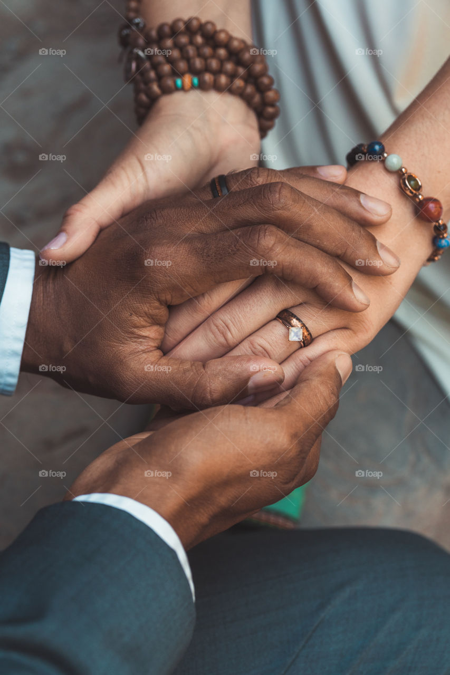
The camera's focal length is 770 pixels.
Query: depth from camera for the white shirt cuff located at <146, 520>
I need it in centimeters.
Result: approximately 36.5 cm
